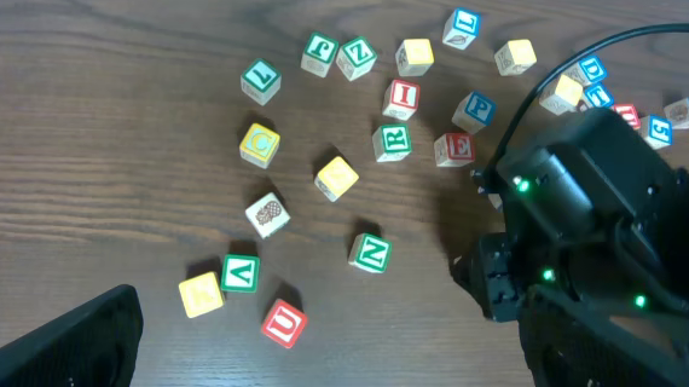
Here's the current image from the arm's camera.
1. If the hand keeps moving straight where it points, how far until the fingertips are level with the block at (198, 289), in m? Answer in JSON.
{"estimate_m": 0.183}
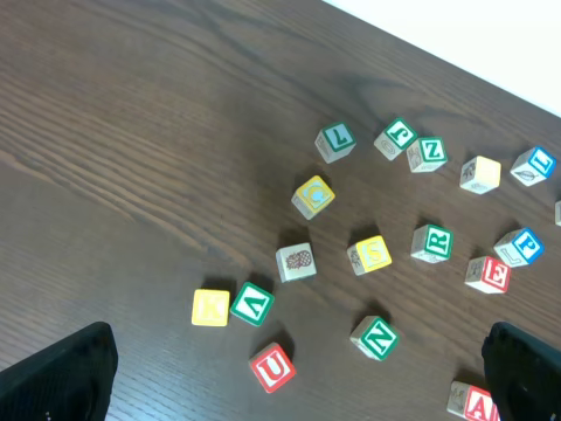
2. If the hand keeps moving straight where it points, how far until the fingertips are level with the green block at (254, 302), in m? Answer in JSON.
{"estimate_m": 0.198}
